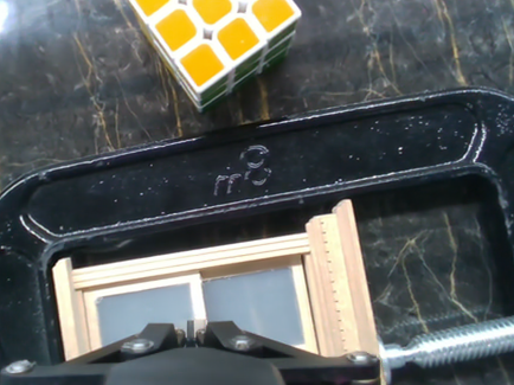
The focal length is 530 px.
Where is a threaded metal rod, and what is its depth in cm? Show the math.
Location: (495, 337)
Edges: (452, 328), (459, 361)
Apparent size = sqrt((459 - 452)**2 + (361 - 328)**2) = 34 px
Physical size ~ 1.5 cm
Distance = focal length * physical size / apparent size = 530 * 1.5 / 34 = 23.4 cm
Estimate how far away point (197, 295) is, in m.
0.26
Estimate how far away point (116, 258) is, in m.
0.26
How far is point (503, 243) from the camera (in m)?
0.25
